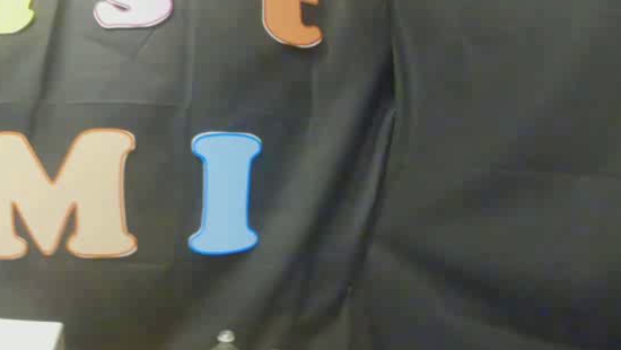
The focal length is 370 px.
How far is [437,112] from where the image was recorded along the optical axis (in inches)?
33.17

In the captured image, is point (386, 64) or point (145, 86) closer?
point (145, 86)

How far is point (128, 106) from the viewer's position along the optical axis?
0.681 metres

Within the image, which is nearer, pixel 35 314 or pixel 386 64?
pixel 35 314

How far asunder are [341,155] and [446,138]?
0.267 meters

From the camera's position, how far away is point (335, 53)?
37.04 inches

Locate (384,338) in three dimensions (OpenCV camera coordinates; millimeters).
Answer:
(216, 434, 801)

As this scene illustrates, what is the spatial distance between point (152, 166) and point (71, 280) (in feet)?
1.105

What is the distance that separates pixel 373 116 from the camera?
0.959 meters

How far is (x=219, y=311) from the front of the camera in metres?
0.760

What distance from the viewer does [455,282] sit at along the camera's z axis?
27.15 inches

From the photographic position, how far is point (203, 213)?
29.37 inches

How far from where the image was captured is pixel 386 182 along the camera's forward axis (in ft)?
3.057

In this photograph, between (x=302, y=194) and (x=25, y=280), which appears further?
(x=302, y=194)

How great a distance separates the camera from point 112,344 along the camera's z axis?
640 millimetres

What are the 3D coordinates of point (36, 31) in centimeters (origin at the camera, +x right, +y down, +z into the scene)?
(-57.0, -40.3, 58.1)

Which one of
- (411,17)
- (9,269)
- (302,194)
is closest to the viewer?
(9,269)

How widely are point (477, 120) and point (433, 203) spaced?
235 millimetres

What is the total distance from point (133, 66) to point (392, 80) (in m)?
0.694

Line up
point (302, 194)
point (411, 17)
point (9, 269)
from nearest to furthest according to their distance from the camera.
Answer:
point (9, 269), point (302, 194), point (411, 17)

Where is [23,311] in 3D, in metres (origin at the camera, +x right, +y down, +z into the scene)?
(-0.599, 0.340, 0.541)

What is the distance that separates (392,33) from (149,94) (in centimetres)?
75.7

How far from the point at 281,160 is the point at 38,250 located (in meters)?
0.594
